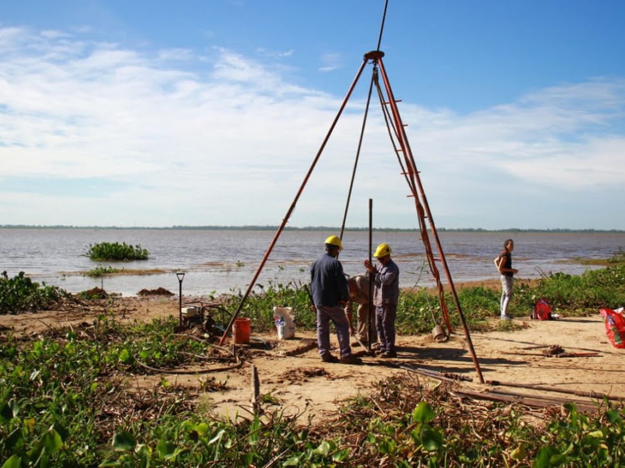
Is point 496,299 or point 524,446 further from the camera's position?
point 496,299

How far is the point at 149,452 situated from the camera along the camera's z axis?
3.56 metres

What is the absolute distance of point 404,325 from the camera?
34.5 ft

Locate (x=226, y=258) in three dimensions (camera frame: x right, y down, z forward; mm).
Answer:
(-6579, 1880, 41348)

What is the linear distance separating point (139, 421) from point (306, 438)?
1.52m

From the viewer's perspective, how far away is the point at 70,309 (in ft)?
41.9

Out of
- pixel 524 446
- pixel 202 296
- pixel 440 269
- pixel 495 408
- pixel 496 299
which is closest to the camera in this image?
pixel 524 446

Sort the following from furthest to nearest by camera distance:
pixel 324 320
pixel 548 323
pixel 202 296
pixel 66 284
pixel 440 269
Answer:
1. pixel 440 269
2. pixel 66 284
3. pixel 202 296
4. pixel 548 323
5. pixel 324 320

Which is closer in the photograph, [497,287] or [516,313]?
[516,313]

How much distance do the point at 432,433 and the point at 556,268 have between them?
32551 millimetres

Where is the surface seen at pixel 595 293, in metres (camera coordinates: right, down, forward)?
(7.30, 1.53, 13.45)

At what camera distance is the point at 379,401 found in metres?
5.09

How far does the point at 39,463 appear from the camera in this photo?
327 cm

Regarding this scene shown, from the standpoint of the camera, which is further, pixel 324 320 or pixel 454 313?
pixel 454 313

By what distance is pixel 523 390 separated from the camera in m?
6.17

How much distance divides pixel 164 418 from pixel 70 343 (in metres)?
3.27

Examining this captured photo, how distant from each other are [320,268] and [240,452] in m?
4.50

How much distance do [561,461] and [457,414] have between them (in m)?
1.37

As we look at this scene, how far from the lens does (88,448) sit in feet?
12.8

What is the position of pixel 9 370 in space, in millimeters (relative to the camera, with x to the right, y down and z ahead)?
(-3489, 1576, 6276)

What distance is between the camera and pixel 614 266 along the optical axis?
28.7 metres

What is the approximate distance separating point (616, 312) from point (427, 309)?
11.8ft

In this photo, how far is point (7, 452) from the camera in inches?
141
